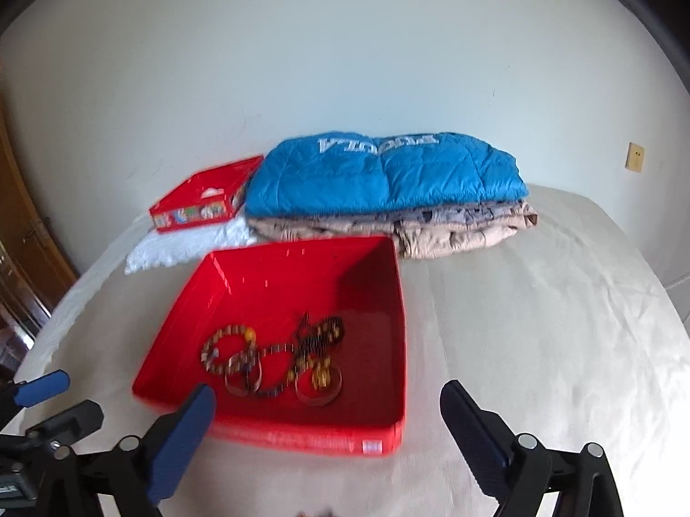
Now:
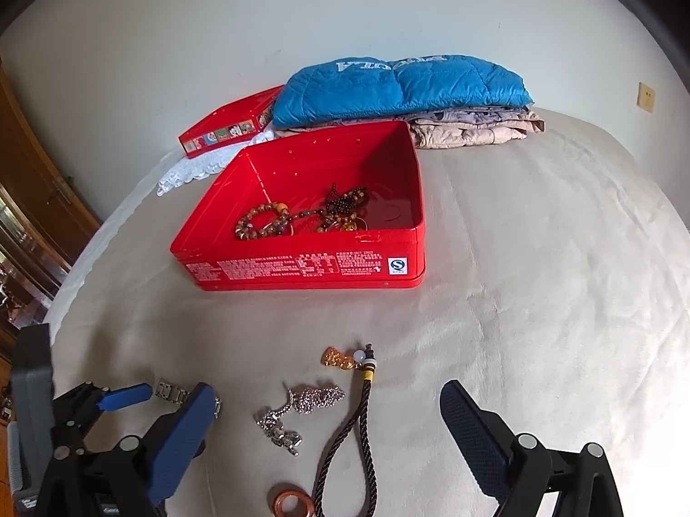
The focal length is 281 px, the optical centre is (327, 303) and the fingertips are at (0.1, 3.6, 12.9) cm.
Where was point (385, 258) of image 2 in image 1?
[360, 440]
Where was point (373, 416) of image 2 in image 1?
out of view
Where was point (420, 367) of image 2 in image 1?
out of view
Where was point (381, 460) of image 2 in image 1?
out of view
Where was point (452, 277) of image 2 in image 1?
[429, 441]
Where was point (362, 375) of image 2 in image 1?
out of view
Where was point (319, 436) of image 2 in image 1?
out of view
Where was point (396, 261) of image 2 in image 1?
[371, 441]
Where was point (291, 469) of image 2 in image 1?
out of view
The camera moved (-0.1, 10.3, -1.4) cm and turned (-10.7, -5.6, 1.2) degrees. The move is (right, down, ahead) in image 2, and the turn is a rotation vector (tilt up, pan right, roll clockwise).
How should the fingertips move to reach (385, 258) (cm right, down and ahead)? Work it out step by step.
Match in image 1: (360, 440)
Lens distortion: too large to triangulate
Depth by eye ≈ 21.6 cm
Right of the camera = (x - centre x) * depth / focal length = (385 - 327) * 21.6 / 281 = 4.5 cm
Down from the camera = (y - centre y) * depth / focal length = (258 - 303) * 21.6 / 281 = -3.5 cm
From the fingertips = (right, down, depth) - fingertips = (4.5, -3.5, 21.6) - (0.1, 3.6, 12.9) = (4.4, -7.1, 8.7) cm
Between the fingers? no
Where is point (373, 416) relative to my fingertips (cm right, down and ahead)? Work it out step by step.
Match in image 1: out of view, so can't triangulate
Depth by eye ≈ 18.8 cm
Right of the camera ≈ 3.3 cm
Down from the camera ≈ 8.1 cm
From the fingertips = (right, down, depth) - fingertips = (3.3, 8.1, 18.8) - (0.1, 3.6, 12.9) = (3.2, 4.5, 5.9) cm
Between the fingers? no
